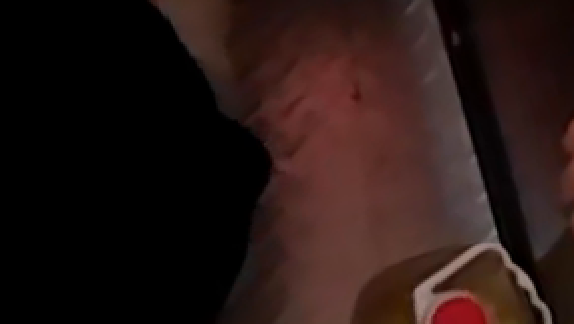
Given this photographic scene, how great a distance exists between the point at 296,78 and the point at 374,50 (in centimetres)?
8.8

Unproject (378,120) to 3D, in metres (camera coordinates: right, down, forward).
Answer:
(0.095, -0.043, 1.243)

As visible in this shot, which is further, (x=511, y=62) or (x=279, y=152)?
(x=279, y=152)

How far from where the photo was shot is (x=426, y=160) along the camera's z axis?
1.22 meters

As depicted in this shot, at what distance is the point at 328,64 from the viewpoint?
4.156 feet

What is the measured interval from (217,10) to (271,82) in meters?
0.33

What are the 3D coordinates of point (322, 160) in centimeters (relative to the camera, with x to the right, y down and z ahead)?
(3.7, -0.2, 123.9)

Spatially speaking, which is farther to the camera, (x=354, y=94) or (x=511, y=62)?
(x=354, y=94)

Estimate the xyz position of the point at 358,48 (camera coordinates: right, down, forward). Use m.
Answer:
(0.076, -0.120, 1.272)

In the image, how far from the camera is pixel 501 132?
1.10 metres

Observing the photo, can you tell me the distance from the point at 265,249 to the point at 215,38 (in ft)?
1.15

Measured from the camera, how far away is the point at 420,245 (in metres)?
1.21

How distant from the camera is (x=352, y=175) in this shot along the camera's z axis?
123.2cm

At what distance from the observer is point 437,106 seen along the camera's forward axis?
1.24 meters

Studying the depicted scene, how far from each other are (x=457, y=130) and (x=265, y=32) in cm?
23.2

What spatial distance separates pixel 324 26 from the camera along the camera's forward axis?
128.2 centimetres

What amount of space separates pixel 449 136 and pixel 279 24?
220mm

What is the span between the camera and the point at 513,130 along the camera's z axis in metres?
1.10

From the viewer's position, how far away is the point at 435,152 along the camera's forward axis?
1223 millimetres

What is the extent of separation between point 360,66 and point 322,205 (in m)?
0.15
